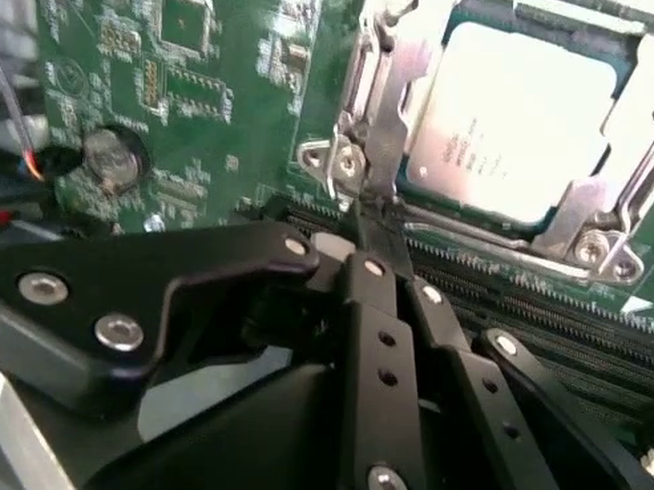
the spot at pixel column 582, row 268 camera distance:
14.7 centimeters
the spot at pixel column 527, row 65 distance to camera:
12.1 centimeters
deeper object, the spot at pixel column 49, row 286 vs the spot at pixel column 47, row 37:
the spot at pixel column 47, row 37
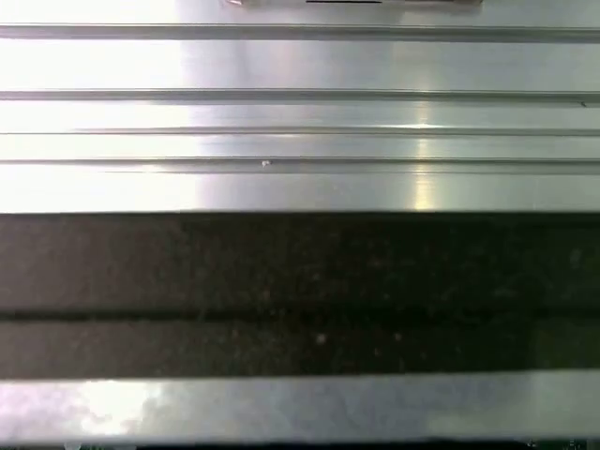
the spot at pixel column 373, row 79 camera distance:
21.2 centimeters
the spot at pixel column 572, row 91 distance to camera:
21.4 centimeters
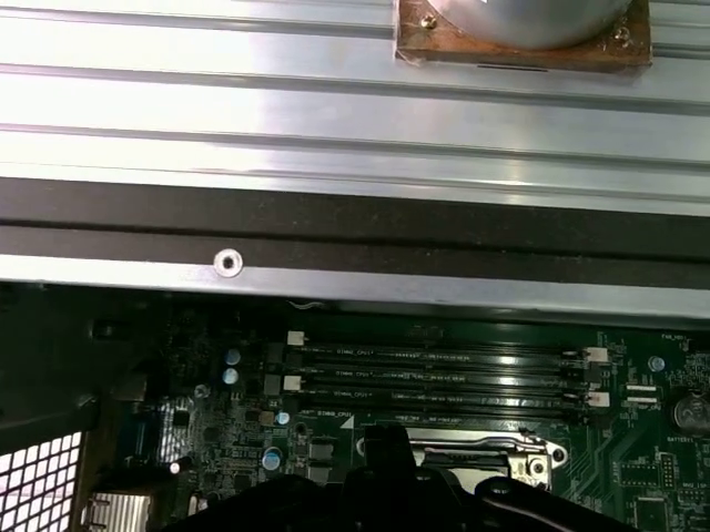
the spot at pixel column 465, row 329 camera distance:
22.3 centimeters
the spot at pixel column 352, row 340 distance to camera:
22.1 centimeters
